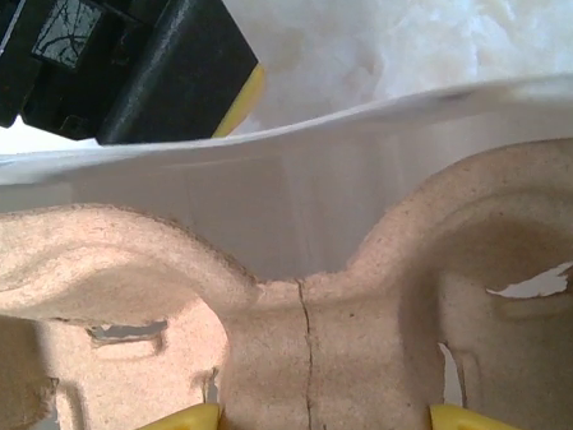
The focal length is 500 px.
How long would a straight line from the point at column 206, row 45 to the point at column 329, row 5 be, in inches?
8 in
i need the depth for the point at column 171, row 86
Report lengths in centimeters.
16 cm
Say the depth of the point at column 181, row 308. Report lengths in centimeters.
10 cm
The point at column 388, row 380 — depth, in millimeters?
80 mm
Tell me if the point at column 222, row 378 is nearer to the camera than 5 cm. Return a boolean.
false
